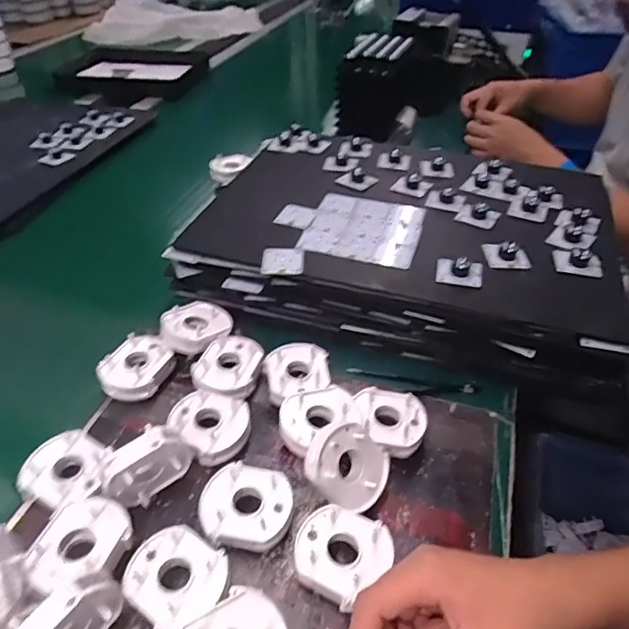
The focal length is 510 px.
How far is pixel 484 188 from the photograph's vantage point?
68.7 centimetres

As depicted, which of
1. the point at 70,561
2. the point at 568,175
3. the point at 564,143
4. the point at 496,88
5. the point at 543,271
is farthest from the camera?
the point at 564,143

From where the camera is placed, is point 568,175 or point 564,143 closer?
point 568,175

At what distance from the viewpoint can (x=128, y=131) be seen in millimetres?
1032

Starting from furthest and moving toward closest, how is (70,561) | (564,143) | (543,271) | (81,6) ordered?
(81,6)
(564,143)
(543,271)
(70,561)

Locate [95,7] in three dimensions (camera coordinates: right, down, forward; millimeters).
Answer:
(-789, -1105, 1844)

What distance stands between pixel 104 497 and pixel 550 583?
322 mm

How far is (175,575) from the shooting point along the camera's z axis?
0.38 meters

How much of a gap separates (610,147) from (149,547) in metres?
1.03

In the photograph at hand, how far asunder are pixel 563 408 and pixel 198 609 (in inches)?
36.75

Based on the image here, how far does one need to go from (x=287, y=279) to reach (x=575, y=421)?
0.84 meters

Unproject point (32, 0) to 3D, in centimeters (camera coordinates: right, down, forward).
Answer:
(-92.3, -103.0, 168.0)

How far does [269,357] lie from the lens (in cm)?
51.1

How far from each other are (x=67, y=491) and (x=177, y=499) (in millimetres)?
87

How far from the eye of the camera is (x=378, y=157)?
0.76 metres

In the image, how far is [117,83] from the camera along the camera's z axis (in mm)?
1206

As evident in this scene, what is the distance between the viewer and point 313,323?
56.3 centimetres

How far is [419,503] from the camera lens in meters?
0.43

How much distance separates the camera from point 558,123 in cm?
127.7

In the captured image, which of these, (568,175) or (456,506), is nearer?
(456,506)

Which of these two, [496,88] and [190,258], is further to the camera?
[496,88]

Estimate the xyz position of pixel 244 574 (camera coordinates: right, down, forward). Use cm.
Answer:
(-5.4, 20.0, 39.5)

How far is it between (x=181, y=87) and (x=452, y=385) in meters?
1.12
